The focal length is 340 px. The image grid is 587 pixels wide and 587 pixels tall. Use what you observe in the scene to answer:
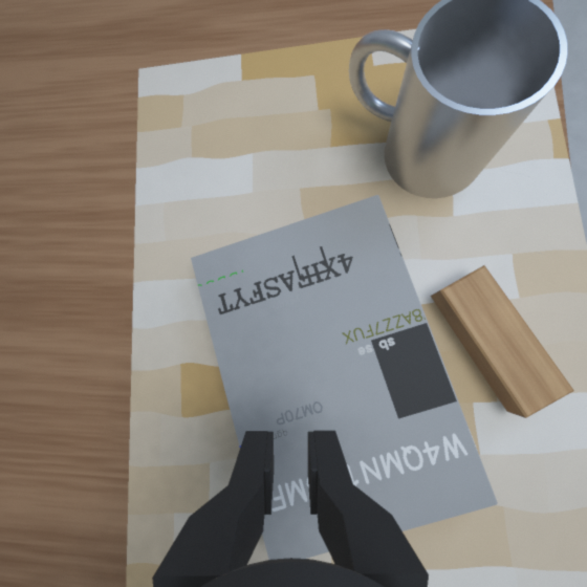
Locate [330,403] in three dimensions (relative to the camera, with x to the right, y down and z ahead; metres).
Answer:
(0.023, 0.068, 0.212)

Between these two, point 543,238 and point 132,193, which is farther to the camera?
point 132,193

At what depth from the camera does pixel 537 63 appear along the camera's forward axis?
17.9 cm

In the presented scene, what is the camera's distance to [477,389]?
225mm

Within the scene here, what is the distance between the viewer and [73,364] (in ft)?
0.848

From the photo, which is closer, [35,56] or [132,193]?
[132,193]

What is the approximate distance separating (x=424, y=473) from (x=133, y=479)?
19.3cm

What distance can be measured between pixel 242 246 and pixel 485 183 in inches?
7.06

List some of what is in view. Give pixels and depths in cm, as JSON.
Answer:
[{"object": "book", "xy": [339, 366], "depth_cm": 21.5}, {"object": "mug", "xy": [468, 72], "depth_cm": 21.8}, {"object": "block", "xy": [501, 344], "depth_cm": 20.5}]

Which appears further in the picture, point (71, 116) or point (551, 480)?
point (71, 116)

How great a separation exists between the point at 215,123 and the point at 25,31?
21.4 cm

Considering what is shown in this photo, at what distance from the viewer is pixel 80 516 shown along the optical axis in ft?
0.786

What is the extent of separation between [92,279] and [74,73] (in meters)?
0.189

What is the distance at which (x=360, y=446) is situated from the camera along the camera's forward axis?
0.206 meters

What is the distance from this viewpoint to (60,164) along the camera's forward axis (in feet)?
0.947

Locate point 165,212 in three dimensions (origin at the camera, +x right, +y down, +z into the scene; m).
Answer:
(-0.101, -0.064, 0.270)

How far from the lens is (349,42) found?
10.90 inches

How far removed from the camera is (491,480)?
21.5 cm
